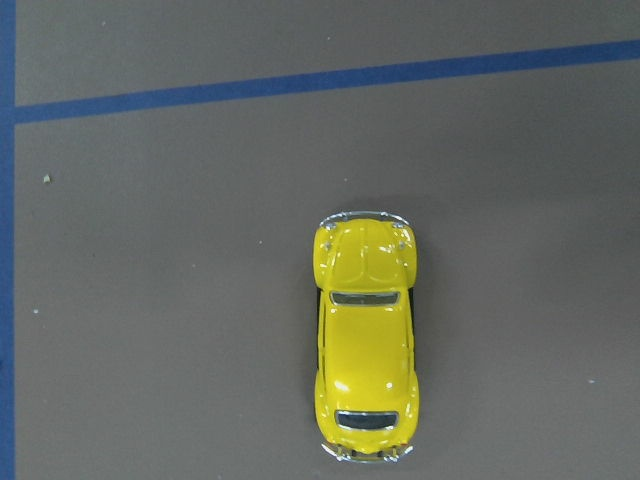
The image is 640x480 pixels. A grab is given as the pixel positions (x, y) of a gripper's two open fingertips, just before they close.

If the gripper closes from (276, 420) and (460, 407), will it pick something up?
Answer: Yes

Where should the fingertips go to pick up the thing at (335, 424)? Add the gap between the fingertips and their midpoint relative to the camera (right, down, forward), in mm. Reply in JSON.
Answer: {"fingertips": [[296, 331], [431, 333]], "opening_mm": 64, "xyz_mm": [21, 44, 223]}

